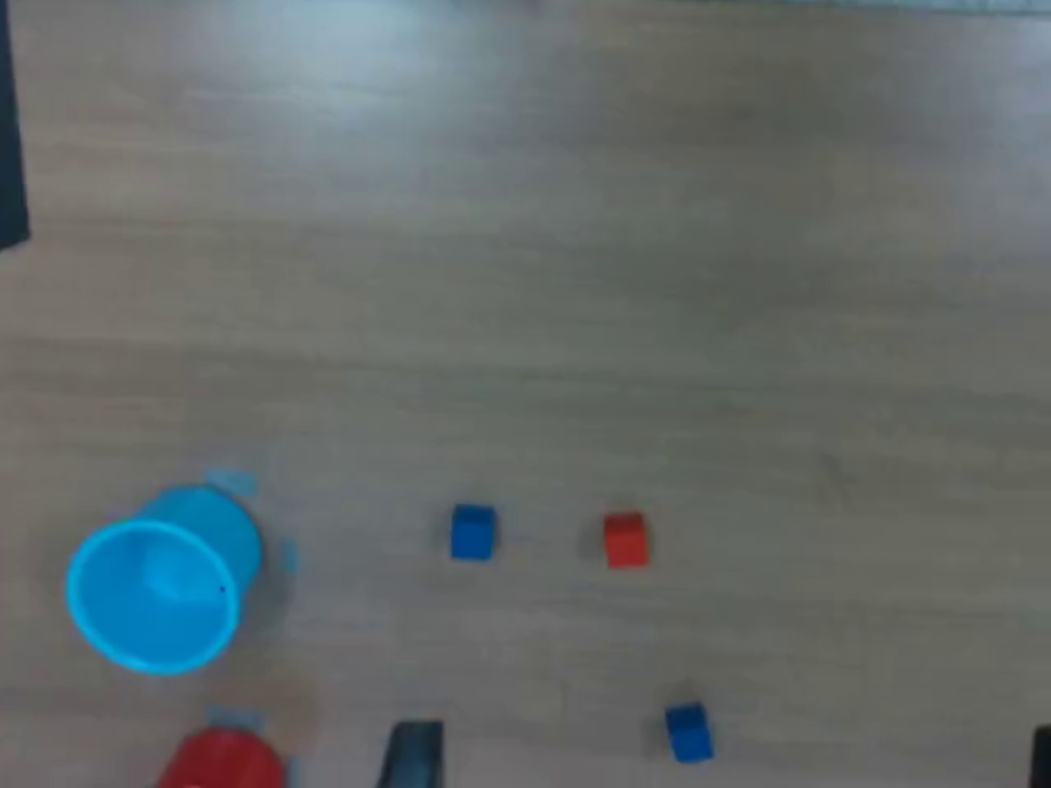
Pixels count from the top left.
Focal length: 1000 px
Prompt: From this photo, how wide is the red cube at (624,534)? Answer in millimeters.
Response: 25 mm.

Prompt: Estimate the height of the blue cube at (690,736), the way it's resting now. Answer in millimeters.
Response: 26 mm.

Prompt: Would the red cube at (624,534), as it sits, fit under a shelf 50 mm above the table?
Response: Yes.

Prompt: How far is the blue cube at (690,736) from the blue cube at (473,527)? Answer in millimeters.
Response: 201 mm.

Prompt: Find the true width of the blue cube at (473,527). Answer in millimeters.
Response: 26 mm.

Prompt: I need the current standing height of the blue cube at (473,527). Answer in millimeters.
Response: 30 mm.

